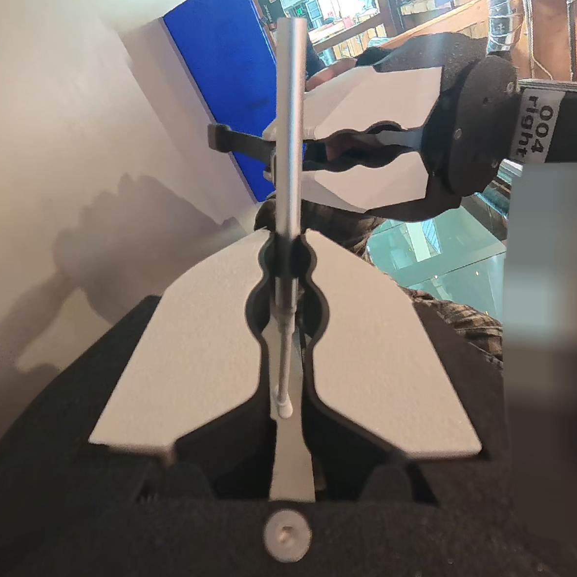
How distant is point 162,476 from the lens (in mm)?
63

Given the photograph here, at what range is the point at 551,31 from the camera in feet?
11.611

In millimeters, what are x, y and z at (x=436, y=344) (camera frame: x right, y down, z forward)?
(32, 11, 84)

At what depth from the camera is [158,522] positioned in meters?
0.052

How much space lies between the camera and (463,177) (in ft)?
0.713

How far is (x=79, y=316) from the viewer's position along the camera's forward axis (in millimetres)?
161

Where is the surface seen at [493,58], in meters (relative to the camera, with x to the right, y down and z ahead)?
(0.104, -0.117, 0.191)

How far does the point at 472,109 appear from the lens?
0.198 metres

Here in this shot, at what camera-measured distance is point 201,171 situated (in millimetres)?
382

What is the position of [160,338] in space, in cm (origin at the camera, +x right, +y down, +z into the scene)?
(-2.7, 1.0, 8.4)

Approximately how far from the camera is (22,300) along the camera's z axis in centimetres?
13.8

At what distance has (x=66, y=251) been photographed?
0.547 feet
